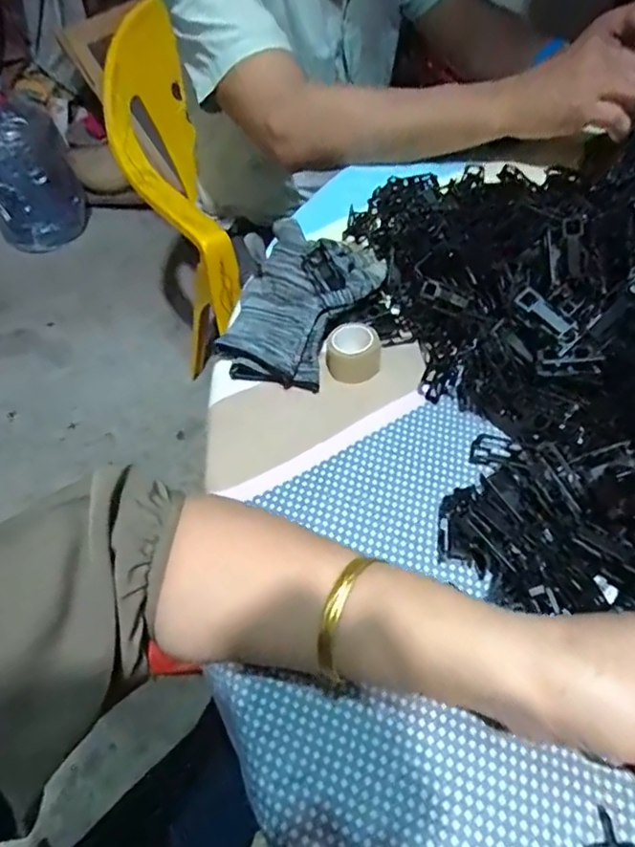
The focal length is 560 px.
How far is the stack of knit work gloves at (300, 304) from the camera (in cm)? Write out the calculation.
Edges: (334, 240), (262, 381)
Real size ≈ 11.7 cm
Size in pixels = √((334 - 262)² + (381 - 240)²) = 158 px
Depth = focal length · real size / size in pixels = 560 · 11.7 / 158 = 41.5 cm
